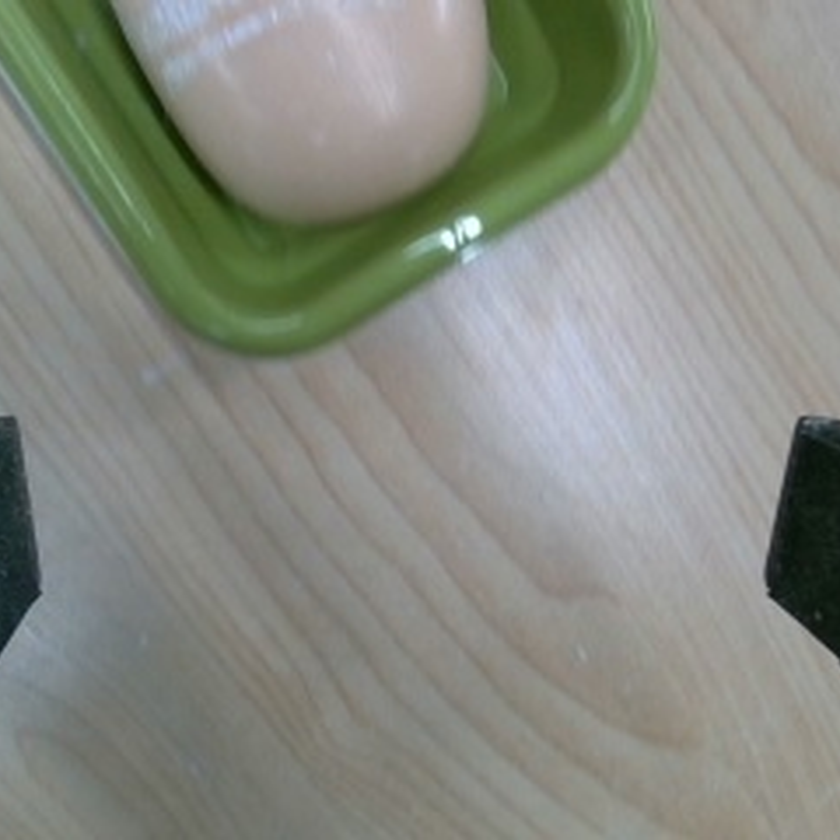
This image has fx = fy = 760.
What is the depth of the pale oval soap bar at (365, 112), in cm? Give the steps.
Actual size ≈ 5.1 cm
Opposite edges: (169, 112), (481, 112)
Size in the image = 481 - 169 = 312 px
Distance from the camera = focal length · actual size / size in the image = 760 · 5.1 / 312 = 12.4 cm
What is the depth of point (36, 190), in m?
0.149
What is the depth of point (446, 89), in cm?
12.2
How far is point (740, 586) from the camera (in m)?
0.179
